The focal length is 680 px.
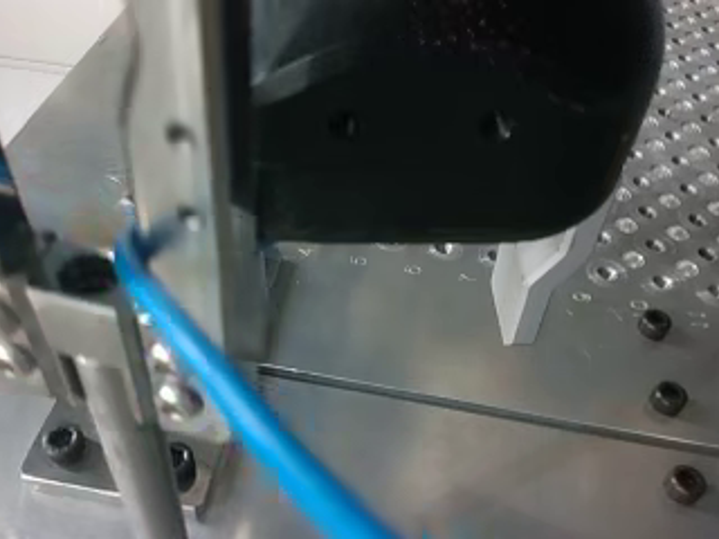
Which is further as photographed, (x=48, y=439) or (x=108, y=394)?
(x=48, y=439)

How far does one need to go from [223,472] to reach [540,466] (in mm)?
91

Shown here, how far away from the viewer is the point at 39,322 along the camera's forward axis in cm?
6.8

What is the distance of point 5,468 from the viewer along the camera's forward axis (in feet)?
0.601

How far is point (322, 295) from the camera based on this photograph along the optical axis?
238 millimetres

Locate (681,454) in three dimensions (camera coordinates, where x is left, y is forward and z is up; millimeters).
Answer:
(-95, 207, -55)

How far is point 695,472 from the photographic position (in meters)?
0.196

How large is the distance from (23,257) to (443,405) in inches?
6.43

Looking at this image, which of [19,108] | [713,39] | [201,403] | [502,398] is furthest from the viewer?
[19,108]

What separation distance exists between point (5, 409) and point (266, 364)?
7.7cm

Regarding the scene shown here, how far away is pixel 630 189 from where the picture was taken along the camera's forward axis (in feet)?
0.972

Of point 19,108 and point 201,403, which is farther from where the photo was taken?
point 19,108

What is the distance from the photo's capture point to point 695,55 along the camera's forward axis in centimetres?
38.7

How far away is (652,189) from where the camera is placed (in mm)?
298

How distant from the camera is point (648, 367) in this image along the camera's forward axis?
0.750ft

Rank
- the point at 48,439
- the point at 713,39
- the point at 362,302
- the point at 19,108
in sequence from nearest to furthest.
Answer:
the point at 48,439 → the point at 362,302 → the point at 713,39 → the point at 19,108

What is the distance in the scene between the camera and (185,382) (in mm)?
70

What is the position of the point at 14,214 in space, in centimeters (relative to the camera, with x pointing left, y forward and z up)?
(3.4, 6.6, 0.5)

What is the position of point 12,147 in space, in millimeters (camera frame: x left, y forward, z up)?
(144, 279, 51)

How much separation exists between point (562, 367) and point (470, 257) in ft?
0.180

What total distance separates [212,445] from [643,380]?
138mm

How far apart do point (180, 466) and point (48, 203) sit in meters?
0.131

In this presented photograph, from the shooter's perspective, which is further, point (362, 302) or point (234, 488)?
point (362, 302)
